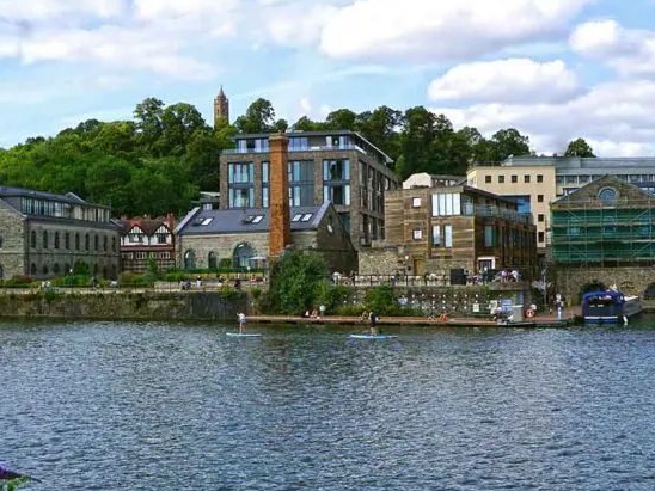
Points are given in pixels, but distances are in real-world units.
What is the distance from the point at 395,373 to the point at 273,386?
6.63m

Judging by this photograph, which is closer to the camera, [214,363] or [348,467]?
[348,467]

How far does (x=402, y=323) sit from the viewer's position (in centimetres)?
7483

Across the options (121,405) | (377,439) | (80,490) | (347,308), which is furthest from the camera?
(347,308)

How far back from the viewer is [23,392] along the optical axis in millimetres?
40813

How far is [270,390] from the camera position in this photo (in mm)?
41160

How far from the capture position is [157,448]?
30.0 metres

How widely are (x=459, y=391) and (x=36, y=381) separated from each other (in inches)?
700

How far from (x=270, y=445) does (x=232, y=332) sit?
38.1 meters

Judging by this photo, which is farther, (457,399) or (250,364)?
(250,364)

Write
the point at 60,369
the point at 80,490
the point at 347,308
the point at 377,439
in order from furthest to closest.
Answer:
the point at 347,308, the point at 60,369, the point at 377,439, the point at 80,490

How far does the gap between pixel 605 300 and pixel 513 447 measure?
50.4 m

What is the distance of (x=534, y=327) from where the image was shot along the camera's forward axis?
72985 millimetres

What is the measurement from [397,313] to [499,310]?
8.09m

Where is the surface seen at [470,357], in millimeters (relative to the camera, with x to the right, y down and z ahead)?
(7151, 5624, 52426)

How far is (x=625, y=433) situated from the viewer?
32268 mm

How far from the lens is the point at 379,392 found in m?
40.5

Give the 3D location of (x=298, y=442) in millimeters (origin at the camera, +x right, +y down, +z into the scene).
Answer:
(-873, 5818, 30898)

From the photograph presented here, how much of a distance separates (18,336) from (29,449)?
39761 mm

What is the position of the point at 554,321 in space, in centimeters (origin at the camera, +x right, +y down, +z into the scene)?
(1643, 554, 7590)

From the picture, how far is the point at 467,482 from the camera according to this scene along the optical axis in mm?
26340

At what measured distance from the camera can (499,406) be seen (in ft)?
122

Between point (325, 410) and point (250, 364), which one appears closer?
point (325, 410)
